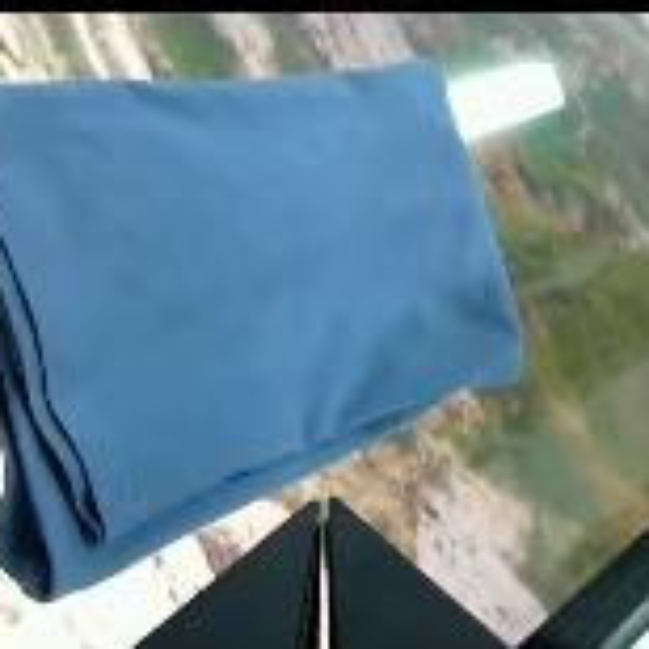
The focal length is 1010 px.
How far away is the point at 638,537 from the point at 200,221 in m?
0.409

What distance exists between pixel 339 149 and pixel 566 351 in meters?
0.225

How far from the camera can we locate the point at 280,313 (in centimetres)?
54.2

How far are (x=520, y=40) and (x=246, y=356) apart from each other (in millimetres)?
354

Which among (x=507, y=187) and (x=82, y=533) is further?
(x=507, y=187)

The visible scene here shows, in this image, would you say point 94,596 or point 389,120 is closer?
point 94,596

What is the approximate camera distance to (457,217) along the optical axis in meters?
0.651

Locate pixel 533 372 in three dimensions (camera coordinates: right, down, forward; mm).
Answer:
(138, 32, 671)

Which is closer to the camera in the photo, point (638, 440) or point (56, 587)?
point (56, 587)

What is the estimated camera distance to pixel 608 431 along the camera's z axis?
70.9cm

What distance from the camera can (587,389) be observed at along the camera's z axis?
2.306ft

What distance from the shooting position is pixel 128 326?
47.8 cm

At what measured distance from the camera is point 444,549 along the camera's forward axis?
587 millimetres

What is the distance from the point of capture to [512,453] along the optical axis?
0.642 m

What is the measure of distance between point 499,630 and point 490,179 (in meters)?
0.293

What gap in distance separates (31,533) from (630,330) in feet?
1.573

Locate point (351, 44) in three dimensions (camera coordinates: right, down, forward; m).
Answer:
(0.017, -0.170, 0.626)

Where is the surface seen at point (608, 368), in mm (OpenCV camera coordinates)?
(203, 32, 723)

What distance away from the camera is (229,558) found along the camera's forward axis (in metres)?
0.496

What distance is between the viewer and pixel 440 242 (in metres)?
0.637

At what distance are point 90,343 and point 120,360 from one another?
0.016 metres
